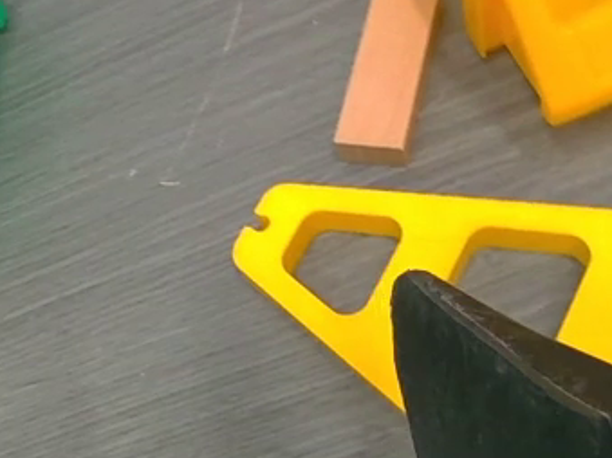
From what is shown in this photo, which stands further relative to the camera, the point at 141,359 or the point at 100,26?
the point at 100,26

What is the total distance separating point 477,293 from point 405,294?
0.119 m

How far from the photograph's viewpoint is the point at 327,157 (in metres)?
0.298

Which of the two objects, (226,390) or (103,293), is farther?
(103,293)

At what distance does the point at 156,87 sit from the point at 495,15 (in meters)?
0.144

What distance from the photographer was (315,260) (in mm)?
278

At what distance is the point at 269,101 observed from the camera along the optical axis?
0.317 meters

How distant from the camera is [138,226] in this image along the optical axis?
0.304 m

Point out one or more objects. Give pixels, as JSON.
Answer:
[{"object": "yellow triangle", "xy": [463, 274]}]

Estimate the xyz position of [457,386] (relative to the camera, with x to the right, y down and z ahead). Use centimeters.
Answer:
(2.2, 2.3, 12.0)

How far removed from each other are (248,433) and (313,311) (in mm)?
46

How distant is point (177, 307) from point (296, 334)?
0.046 meters

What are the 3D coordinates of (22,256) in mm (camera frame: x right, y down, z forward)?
(-118, 12, 312)

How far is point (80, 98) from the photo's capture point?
34.5 cm

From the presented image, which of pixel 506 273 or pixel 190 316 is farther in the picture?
pixel 190 316

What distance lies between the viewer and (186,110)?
1.069ft

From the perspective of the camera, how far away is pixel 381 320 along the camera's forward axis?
0.808 ft

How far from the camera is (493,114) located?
28.9cm
